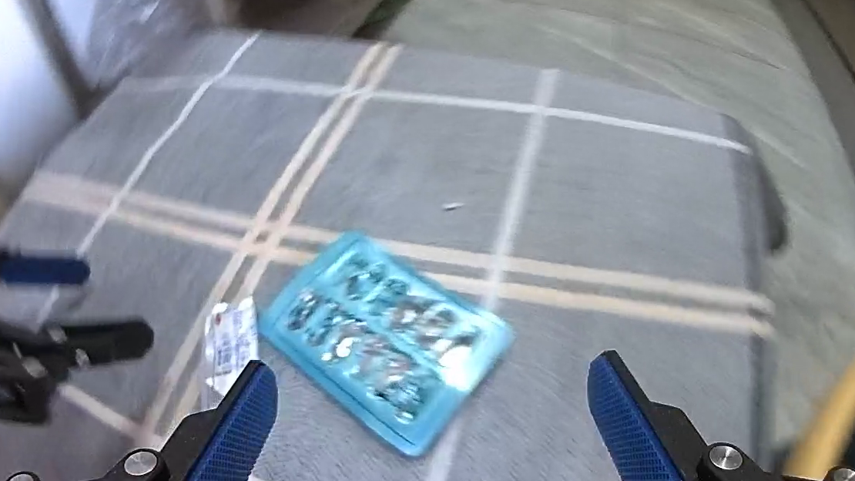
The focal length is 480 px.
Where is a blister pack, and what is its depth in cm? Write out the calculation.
Position in the image: (388, 341)
Endpoints: (333, 398), (427, 278)
Apparent size = √((427 - 333)² + (398 - 278)²) = 152 px
Actual size ≈ 6.7 cm
Depth = focal length · actual size / apparent size = 480 · 6.7 / 152 = 21.2 cm
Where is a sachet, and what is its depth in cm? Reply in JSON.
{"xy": [230, 341], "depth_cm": 19.8}
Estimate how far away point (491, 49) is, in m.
0.733
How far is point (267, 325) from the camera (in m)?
0.207
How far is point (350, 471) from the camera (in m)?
0.170
